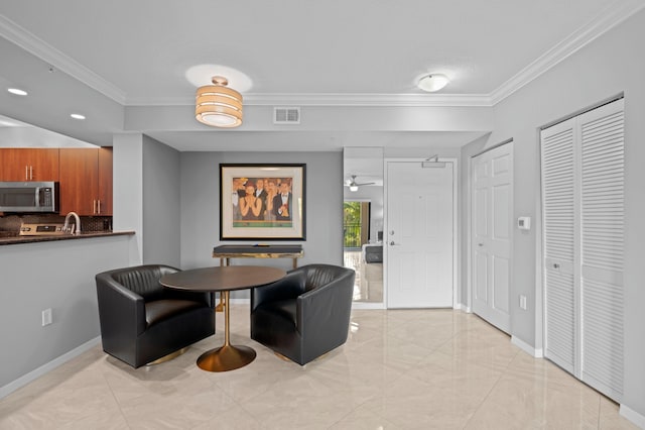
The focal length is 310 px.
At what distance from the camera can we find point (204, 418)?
191 cm

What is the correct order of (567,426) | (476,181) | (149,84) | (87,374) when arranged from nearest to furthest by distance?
(567,426) < (87,374) < (149,84) < (476,181)

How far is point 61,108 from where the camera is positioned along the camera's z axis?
2.76m

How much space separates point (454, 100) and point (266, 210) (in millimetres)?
2742

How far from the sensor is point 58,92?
262 cm

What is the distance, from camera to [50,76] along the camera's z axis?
2.53m

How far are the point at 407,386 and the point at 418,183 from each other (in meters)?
2.64

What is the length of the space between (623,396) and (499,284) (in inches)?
58.4

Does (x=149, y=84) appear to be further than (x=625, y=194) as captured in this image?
Yes

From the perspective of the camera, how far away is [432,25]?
2.12 meters

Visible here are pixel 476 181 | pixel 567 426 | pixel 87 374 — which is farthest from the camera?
pixel 476 181

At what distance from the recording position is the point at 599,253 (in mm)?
2188

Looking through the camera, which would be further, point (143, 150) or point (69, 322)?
point (143, 150)

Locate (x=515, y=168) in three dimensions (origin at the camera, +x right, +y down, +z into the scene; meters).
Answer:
(1.90, -0.46, 3.04)

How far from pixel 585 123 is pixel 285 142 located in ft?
9.52

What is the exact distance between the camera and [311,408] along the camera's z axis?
6.59 feet

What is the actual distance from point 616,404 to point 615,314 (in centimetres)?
60

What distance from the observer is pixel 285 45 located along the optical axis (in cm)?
236

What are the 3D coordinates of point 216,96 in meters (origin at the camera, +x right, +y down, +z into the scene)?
(-0.87, -0.97, 2.54)

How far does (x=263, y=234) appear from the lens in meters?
4.45

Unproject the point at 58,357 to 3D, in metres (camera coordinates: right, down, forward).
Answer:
(-2.19, 1.18, 2.57)

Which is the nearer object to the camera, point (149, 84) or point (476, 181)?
point (149, 84)

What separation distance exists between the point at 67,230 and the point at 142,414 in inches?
135
